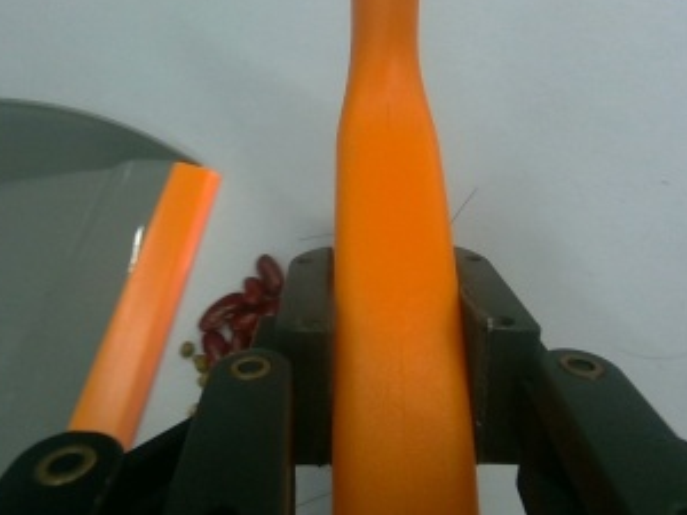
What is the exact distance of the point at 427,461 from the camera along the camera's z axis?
0.074m

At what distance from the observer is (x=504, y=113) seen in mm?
193

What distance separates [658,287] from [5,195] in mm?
233

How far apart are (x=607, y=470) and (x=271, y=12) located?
22.8 cm

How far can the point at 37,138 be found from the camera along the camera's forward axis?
0.658ft

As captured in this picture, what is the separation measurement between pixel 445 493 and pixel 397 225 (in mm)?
47

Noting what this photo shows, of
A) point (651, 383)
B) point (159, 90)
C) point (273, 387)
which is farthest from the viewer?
point (159, 90)

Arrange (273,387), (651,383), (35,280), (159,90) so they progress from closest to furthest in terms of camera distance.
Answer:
1. (273,387)
2. (651,383)
3. (35,280)
4. (159,90)

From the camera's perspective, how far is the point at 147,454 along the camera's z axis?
6.4cm

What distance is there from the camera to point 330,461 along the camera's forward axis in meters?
0.079

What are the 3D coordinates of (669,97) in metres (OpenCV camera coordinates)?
(0.126, -0.062, 0.192)

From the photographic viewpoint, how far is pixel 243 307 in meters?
0.157

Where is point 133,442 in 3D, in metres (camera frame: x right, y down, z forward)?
(-0.061, 0.054, 0.144)

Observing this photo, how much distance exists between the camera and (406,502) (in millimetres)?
71

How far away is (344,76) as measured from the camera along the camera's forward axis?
0.206 metres

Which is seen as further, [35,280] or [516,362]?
[35,280]

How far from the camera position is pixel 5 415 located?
0.491ft

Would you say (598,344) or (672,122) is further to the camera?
(672,122)

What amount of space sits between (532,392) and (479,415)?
1.0cm

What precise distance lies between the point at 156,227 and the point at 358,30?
9.5 cm

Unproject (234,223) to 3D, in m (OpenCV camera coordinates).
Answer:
(-0.039, -0.012, 0.177)

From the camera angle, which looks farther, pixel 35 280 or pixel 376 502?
pixel 35 280

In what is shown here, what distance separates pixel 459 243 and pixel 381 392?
9.8 cm
